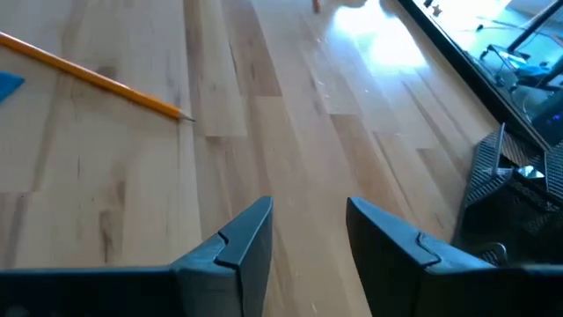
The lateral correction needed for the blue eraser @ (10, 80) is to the left.
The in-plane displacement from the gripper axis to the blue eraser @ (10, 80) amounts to 19.7 cm to the left and 3.8 cm up.
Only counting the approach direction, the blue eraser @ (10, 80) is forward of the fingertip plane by 10.1 cm.
